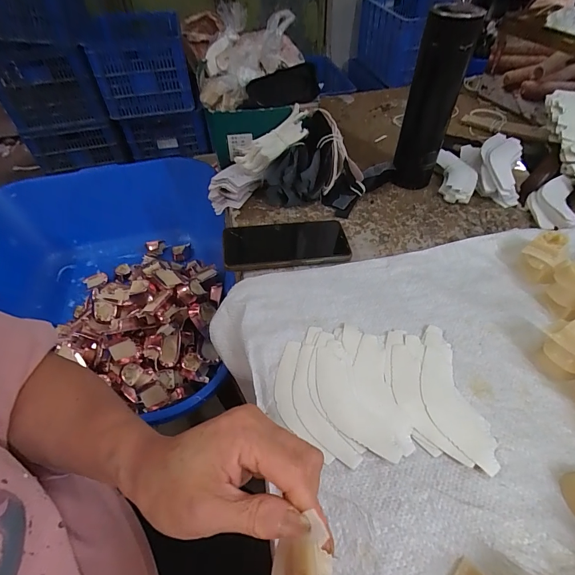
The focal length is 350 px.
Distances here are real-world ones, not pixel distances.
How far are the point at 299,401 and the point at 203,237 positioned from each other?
588 mm

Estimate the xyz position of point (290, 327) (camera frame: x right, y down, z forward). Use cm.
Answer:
(0.3, 4.4, 37.6)

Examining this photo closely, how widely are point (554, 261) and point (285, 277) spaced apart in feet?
1.023

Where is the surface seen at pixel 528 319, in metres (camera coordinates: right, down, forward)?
(0.268, 0.036, 0.386)

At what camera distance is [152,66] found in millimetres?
1485

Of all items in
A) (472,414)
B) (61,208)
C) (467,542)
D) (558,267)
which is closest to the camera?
(467,542)

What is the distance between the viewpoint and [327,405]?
0.316 metres

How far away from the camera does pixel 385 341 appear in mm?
367

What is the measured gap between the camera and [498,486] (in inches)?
10.91

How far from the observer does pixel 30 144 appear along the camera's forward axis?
1.600 metres

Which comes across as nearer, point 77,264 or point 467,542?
point 467,542

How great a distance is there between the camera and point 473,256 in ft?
1.464

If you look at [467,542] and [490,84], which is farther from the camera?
[490,84]

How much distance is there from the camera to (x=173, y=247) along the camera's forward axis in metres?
0.801

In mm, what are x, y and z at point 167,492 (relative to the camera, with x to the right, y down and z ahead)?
(-62, 105, 179)

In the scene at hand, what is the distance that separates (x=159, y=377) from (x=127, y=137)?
1552 mm

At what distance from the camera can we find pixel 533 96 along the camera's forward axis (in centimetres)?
71.0

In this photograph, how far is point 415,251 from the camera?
1.495ft

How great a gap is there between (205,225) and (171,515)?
0.696m

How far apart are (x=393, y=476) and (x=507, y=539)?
8.5cm

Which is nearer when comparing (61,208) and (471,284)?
(471,284)

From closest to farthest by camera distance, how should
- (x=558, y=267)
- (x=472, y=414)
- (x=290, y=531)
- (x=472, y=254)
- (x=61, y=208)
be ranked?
1. (x=290, y=531)
2. (x=472, y=414)
3. (x=558, y=267)
4. (x=472, y=254)
5. (x=61, y=208)

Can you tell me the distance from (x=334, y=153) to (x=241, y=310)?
291 millimetres
